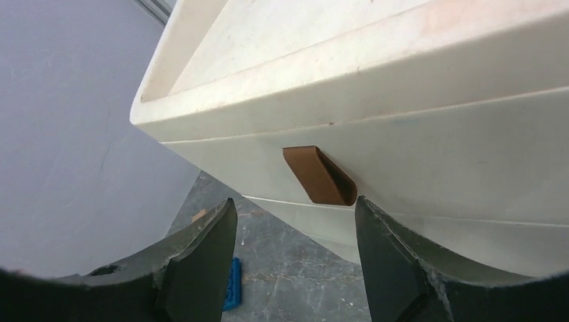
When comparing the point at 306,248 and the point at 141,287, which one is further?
the point at 306,248

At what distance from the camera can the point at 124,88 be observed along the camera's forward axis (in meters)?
0.662

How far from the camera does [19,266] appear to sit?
570 millimetres

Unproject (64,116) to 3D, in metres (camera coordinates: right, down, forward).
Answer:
(-0.384, -0.078, 0.602)

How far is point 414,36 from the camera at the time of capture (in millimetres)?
78

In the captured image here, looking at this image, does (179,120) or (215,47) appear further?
(215,47)

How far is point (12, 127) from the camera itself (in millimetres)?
557

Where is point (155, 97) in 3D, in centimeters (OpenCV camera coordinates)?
(-8.4, -4.1, 22.5)

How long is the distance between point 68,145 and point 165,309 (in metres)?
0.648

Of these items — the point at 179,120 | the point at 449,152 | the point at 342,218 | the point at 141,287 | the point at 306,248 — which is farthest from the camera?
the point at 306,248

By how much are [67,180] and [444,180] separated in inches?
26.05

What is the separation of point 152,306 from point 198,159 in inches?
6.18

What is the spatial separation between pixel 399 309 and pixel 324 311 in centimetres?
27.8

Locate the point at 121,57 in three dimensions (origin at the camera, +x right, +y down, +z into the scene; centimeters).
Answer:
(-30.9, -19.6, 65.6)

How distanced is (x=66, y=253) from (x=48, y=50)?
1.165 feet

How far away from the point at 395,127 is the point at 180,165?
2.269ft

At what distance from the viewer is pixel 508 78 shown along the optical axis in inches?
2.85

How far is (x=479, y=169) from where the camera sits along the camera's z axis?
0.105 meters

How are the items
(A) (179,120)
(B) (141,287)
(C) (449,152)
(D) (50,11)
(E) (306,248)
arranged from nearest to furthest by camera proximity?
1. (B) (141,287)
2. (C) (449,152)
3. (A) (179,120)
4. (E) (306,248)
5. (D) (50,11)

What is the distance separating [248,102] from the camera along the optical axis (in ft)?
0.407

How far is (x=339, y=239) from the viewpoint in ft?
0.815

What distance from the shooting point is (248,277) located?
0.436 metres

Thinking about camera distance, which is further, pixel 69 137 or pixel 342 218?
pixel 69 137
